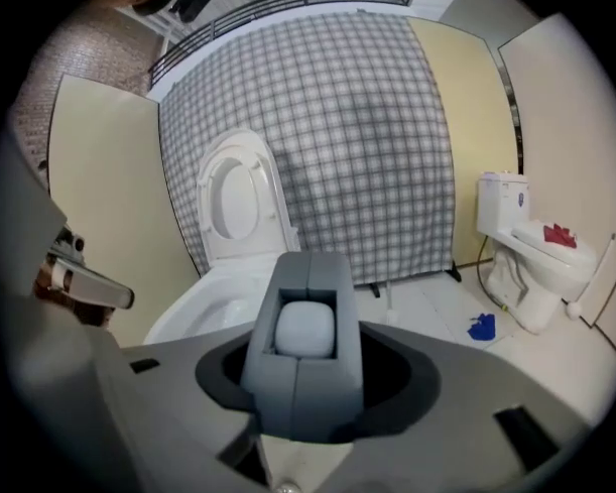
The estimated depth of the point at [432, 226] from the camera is 0.691 meters.
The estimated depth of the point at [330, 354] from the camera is 0.061 meters.
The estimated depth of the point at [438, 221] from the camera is 0.674 meters.
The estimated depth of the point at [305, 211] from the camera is 0.767 meters.
